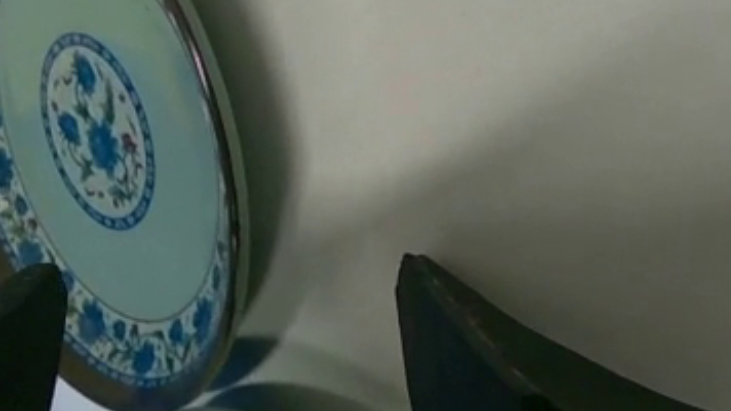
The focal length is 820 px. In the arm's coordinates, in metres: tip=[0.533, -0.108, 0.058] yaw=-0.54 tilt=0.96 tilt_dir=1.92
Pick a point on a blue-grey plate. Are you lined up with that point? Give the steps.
Blue-grey plate: pixel (79, 111)
Where the gripper would land if lowered straight down: (331, 234)
Error right in the image ≈ -0.086 m
Error up in the image ≈ 0.011 m
Image right, in the arm's axes = (cos(yaw), sin(yaw)) = (cos(-0.54), sin(-0.54)) = (0.858, -0.514)
Image up, in the arm's axes = (-sin(yaw), cos(yaw)) = (0.514, 0.858)
Move = error right × image right + error up × image up = -0.086 × (0.858, -0.514) + 0.011 × (0.514, 0.858) = (-0.068, 0.054) m
Target = tip + move = (0.533, -0.108) + (-0.068, 0.054) = (0.465, -0.054) m
Length of the move = √((-0.068)² + 0.054²) = 0.087 m
Lined up (within 0.02 m)? 0.087 ≥ 0.02, so no
